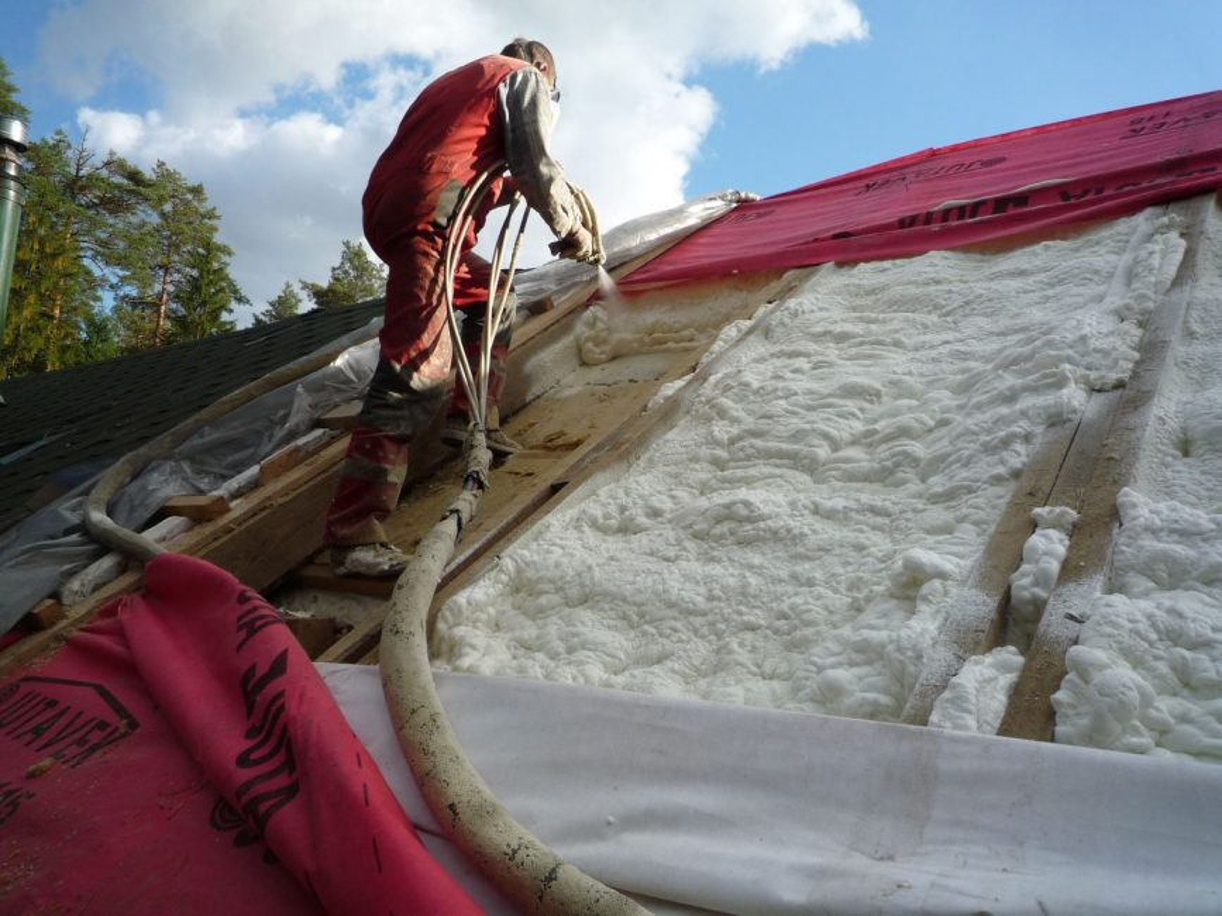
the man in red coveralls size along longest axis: 1.91 metres
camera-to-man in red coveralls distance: 3.28 metres
